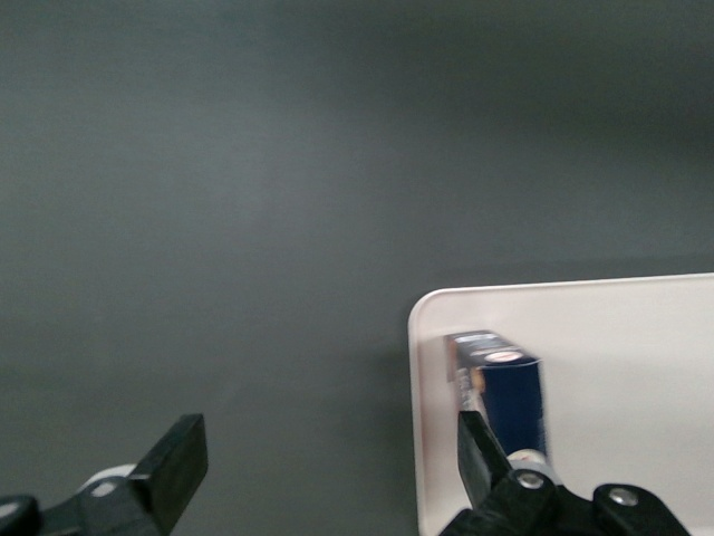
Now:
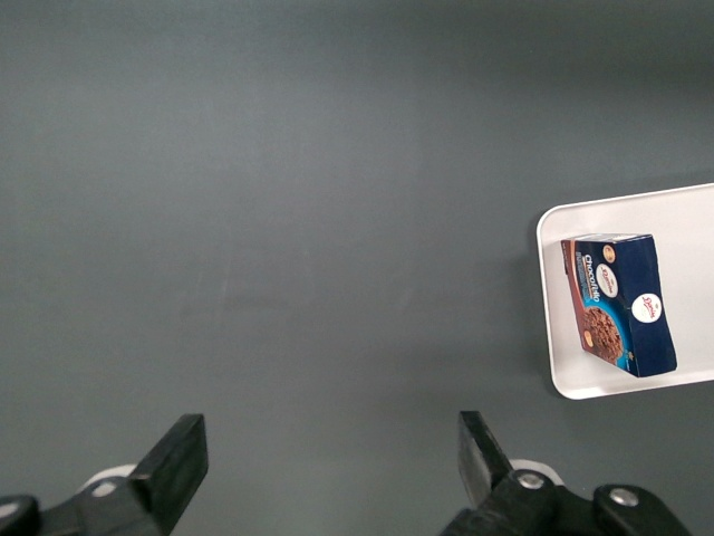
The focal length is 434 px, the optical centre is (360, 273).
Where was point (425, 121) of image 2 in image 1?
[273, 158]
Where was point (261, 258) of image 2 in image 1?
[38, 320]
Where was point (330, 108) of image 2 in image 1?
[147, 130]
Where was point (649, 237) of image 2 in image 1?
[535, 363]
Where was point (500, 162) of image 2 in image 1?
[370, 222]
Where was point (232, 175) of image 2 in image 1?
[7, 206]
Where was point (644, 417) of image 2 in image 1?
out of view
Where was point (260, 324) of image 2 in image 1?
[28, 409]
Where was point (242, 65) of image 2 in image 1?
[32, 60]
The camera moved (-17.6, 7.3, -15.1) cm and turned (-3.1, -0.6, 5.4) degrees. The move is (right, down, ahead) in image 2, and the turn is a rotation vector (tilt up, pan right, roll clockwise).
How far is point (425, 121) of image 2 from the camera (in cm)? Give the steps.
In image 1: (273, 158)
Lens distortion: small
Corrected for the turn = (273, 158) rotated by (3.1, 0.6, -5.4) degrees = (265, 141)
Shift in x = 265 - 425 = -160 px
Pixels from centre = 265 - 360 = -95 px
Depth = (focal length * move right - pixels from centre * move ahead) / shift = (434 * (-17.6) - (-95) * (-15.1)) / (-160) = (-7638.4 - 1434.5) / (-160) = -9072.9 / (-160) = 56.7 cm
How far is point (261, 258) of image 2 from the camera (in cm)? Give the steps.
In image 1: (38, 320)
Lens distortion: small
Corrected for the turn = (38, 320) rotated by (3.1, 0.6, -5.4) degrees = (52, 326)
Shift in x = 52 - 261 = -209 px
Pixels from centre = 52 - 360 = -308 px
Depth = (focal length * move right - pixels from centre * move ahead) / shift = (434 * (-17.6) - (-308) * (-15.1)) / (-209) = (-7638.4 - 4650.8) / (-209) = -12289.2 / (-209) = 58.8 cm
